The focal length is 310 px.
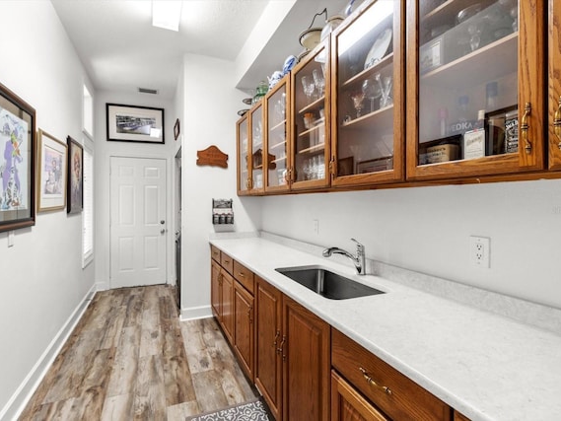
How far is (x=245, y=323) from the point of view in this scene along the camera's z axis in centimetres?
215

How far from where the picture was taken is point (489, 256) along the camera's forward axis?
125cm

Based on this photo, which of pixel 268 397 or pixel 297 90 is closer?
pixel 268 397

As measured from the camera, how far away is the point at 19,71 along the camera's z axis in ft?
6.34

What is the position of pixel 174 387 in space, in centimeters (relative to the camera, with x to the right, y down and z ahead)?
(-73, 122, 215)

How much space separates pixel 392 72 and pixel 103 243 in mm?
4513

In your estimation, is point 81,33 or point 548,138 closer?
point 548,138

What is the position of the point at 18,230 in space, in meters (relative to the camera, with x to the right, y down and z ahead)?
(-1.63, 0.12, 1.93)

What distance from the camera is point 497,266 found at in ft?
4.00

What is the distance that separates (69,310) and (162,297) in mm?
1272

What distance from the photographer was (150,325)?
3.23 m

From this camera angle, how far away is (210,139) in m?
3.42

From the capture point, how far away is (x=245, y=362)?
2172mm

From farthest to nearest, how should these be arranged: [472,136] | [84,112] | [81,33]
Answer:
[84,112]
[81,33]
[472,136]

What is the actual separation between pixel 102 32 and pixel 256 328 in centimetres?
301

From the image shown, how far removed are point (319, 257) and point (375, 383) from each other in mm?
1399

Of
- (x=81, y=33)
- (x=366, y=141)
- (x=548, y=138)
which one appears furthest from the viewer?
(x=81, y=33)

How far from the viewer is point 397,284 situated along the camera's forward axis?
1627mm

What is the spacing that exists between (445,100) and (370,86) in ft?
1.55

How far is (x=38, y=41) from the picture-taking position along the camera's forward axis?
225 centimetres

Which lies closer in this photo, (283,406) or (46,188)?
(283,406)

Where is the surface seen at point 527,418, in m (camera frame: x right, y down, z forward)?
(0.49, 0.41, 0.63)

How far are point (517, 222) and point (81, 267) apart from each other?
400 centimetres
